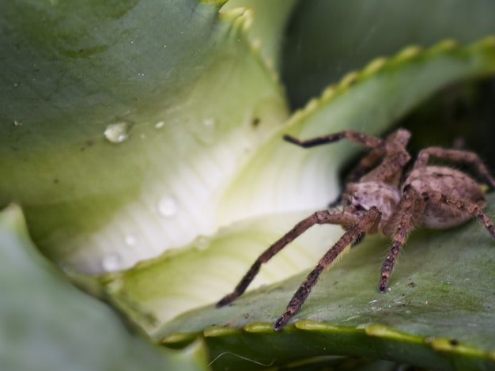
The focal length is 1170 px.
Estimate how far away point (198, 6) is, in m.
0.152
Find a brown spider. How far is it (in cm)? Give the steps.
Pixel: (387, 205)
Edge pixels: (217, 304), (482, 162)
Size in the image = sqrt((482 - 217)**2 + (304 - 162)**2) = 301 px
Physical size ~ 4.8 cm
Depth = focal length * physical size / size in the image = 1170 * 4.8 / 301 = 18.7 cm
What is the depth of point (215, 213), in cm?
17.5
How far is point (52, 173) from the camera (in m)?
0.160
